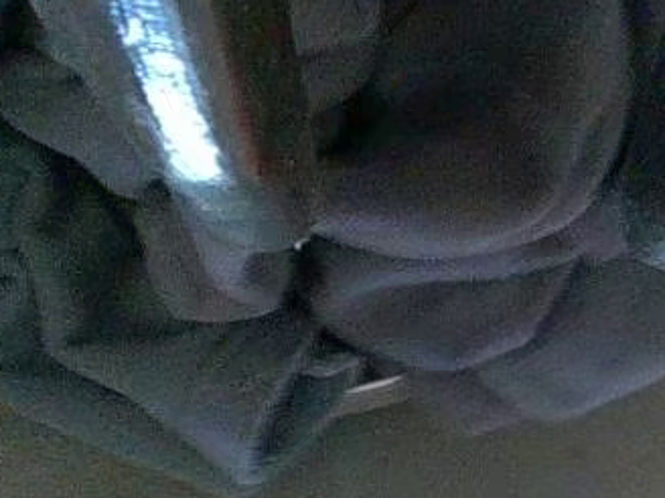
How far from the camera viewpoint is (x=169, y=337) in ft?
0.593

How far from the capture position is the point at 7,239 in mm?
177

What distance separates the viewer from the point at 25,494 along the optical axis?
201 millimetres

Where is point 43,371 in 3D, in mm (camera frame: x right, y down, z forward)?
(-62, 27, 185)

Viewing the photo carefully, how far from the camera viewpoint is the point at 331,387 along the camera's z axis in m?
0.193

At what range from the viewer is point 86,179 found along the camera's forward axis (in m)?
0.183

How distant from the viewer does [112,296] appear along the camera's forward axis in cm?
18.3

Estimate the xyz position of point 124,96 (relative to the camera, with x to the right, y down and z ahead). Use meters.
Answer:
(-0.017, -0.013, 0.071)

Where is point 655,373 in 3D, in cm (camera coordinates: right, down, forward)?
(7.3, 2.8, 17.3)

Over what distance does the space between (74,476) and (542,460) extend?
0.410 feet

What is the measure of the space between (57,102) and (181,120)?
0.085 meters

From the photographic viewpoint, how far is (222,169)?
7.8 centimetres

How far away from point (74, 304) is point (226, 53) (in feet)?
0.402

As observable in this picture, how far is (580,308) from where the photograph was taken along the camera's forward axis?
0.557ft

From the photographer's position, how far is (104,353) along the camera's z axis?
17.9cm
